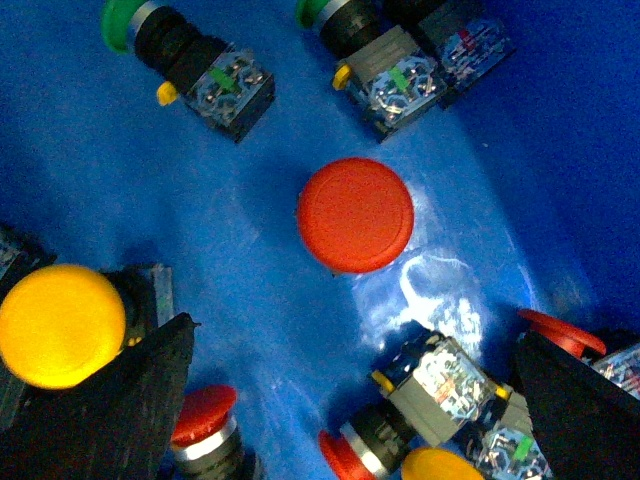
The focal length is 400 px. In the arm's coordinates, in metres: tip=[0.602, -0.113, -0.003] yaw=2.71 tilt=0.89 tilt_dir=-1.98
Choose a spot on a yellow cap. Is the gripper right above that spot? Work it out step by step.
Yellow cap: pixel (425, 464)
Where the gripper would land: (339, 359)
Error right in the image ≈ 0.033 m
Error up in the image ≈ -0.040 m
Image right, in the arm's axes = (cos(yaw), sin(yaw)) = (cos(2.71), sin(2.71)) = (-0.908, 0.418)
Image up, in the arm's axes = (-sin(yaw), cos(yaw)) = (-0.418, -0.908)
Move = error right · image right + error up · image up = 0.033 · (-0.908, 0.418) + (-0.040) · (-0.418, -0.908) = (-0.013, 0.050) m
Target = tip + move = (0.602, -0.113) + (-0.013, 0.050) = (0.589, -0.063) m
Distance to move = √((-0.013)² + 0.050²) = 0.052 m
Lined up (within 0.02 m)? 0.052 ≥ 0.02, so no
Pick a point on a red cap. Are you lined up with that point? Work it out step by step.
Red cap: pixel (354, 205)
Where the gripper would land: (339, 359)
Error right in the image ≈ 0.001 m
Error up in the image ≈ 0.038 m
Image right, in the arm's axes = (cos(yaw), sin(yaw)) = (cos(2.71), sin(2.71)) = (-0.908, 0.418)
Image up, in the arm's axes = (-sin(yaw), cos(yaw)) = (-0.418, -0.908)
Move = error right · image right + error up · image up = 0.001 · (-0.908, 0.418) + 0.038 · (-0.418, -0.908) = (-0.017, -0.034) m
Target = tip + move = (0.602, -0.113) + (-0.017, -0.034) = (0.585, -0.147) m
Distance to move = √((-0.017)² + (-0.034)²) = 0.038 m
Lined up (within 0.02 m)? 0.038 ≥ 0.02, so no
